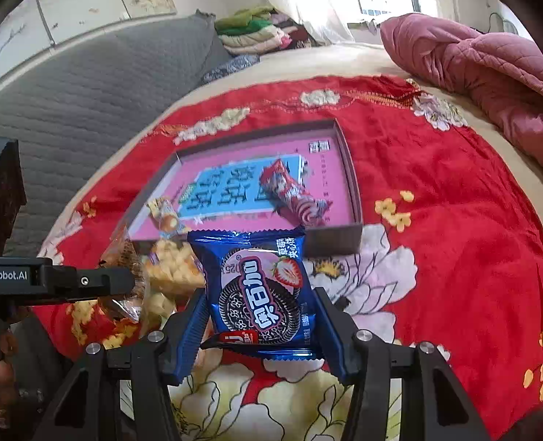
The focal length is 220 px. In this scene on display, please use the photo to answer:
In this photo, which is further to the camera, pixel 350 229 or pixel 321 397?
pixel 350 229

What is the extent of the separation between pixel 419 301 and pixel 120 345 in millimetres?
271

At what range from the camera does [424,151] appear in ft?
0.839

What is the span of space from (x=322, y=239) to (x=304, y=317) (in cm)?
9.0

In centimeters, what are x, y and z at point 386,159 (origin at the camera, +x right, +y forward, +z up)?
(14.7, 25.2, 7.9)

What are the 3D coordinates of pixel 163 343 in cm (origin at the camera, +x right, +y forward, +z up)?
(-3.9, 6.6, -4.5)

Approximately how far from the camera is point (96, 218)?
1.220 feet

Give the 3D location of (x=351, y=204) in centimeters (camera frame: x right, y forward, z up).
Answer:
(8.2, 21.8, 1.7)

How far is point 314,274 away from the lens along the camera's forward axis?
183 mm

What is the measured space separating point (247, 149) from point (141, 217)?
207 millimetres

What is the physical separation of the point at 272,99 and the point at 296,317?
540 millimetres

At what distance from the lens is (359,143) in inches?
11.61

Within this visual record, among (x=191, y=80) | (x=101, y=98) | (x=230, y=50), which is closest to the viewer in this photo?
(x=101, y=98)

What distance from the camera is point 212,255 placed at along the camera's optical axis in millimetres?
106

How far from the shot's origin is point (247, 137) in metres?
0.362

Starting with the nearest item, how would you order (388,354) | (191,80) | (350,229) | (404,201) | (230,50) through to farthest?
1. (388,354)
2. (350,229)
3. (404,201)
4. (191,80)
5. (230,50)

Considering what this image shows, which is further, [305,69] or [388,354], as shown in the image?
[305,69]

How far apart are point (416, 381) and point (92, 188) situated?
2.135 feet

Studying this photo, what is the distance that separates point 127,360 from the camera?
5.7 cm

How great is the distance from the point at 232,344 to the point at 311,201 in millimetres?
143

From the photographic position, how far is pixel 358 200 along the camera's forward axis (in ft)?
0.618

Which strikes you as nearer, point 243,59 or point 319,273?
point 319,273

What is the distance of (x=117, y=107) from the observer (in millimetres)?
670
